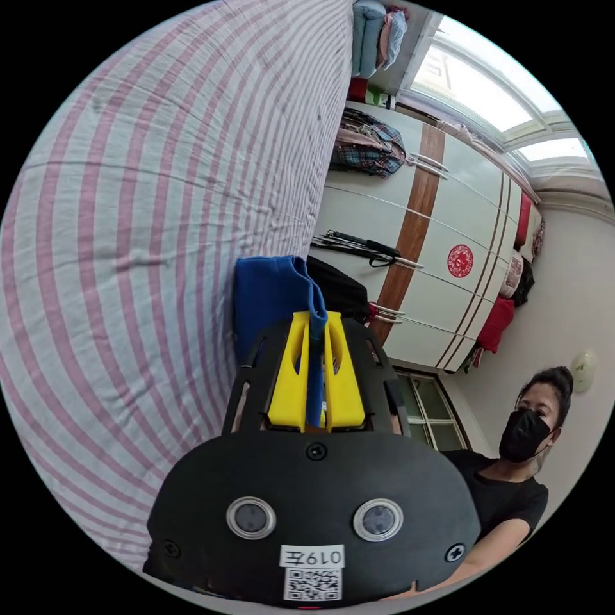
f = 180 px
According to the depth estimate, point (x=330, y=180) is 138 centimetres from the camera.
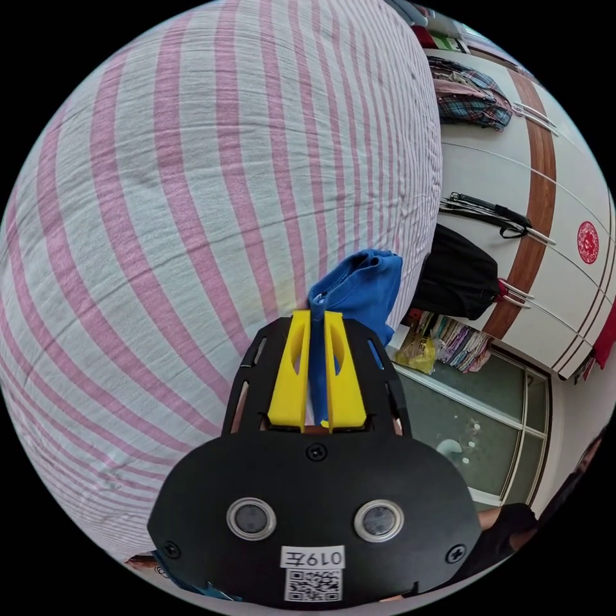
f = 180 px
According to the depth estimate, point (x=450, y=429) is 141 centimetres from the camera.
